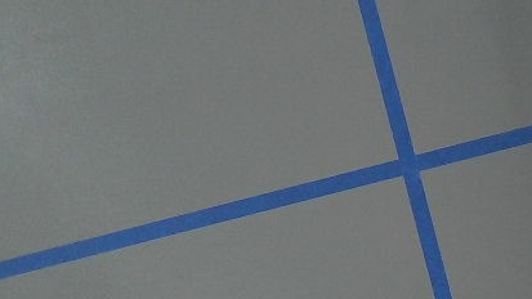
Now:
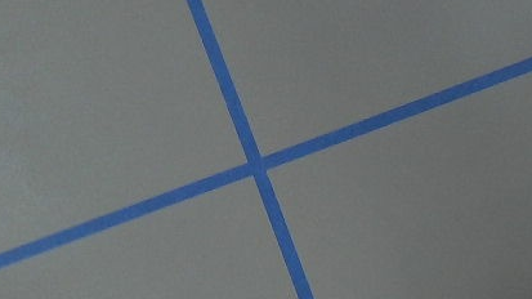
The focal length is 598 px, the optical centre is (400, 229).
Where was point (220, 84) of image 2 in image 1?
[377, 68]
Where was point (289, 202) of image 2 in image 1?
[441, 211]
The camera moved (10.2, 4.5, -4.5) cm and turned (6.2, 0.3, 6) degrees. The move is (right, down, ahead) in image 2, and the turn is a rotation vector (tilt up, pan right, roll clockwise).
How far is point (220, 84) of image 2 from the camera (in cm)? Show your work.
Match in image 1: (377, 68)
Lens distortion: small
Corrected for the turn = (377, 68) rotated by (-6.2, -0.3, -6) degrees = (361, 139)
Shift in x = 361 - 220 = 141 px
Pixels from centre = 361 - 400 = -39 px
Depth = (focal length * move right - pixels from centre * move ahead) / shift = (598 * 10.2 - (-39) * (-4.5)) / 141 = (6099.6 - 175.5) / 141 = 5924.1 / 141 = 42.0 cm
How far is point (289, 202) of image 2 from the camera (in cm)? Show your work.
Match in image 1: (441, 211)
Lens distortion: small
Corrected for the turn = (441, 211) rotated by (-6.2, -0.3, -6) degrees = (439, 272)
Shift in x = 439 - 289 = 150 px
Pixels from centre = 439 - 400 = 39 px
Depth = (focal length * move right - pixels from centre * move ahead) / shift = (598 * 10.2 - 39 * (-4.5)) / 150 = (6099.6 - (-175.5)) / 150 = 6275.1 / 150 = 41.8 cm
